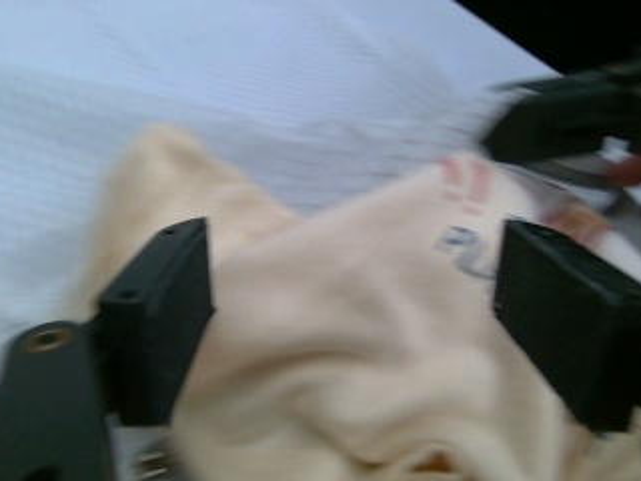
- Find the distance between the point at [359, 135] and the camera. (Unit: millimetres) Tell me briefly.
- The depth of the point at [359, 135] is 240 mm.
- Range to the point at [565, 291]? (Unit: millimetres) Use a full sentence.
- The point at [565, 291] has a depth from the camera of 79 mm.
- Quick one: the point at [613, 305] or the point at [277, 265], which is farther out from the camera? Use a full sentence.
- Of the pair the point at [277, 265] and the point at [613, 305], the one farther out is the point at [277, 265].
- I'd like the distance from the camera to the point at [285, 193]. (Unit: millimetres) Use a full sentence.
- In camera coordinates, the point at [285, 193] has a depth of 202 mm.
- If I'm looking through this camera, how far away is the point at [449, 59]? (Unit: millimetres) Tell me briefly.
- The point at [449, 59] is at a depth of 320 mm.
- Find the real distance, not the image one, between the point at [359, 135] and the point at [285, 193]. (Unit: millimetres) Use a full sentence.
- Taking depth into account, the point at [359, 135] and the point at [285, 193] are 65 mm apart.
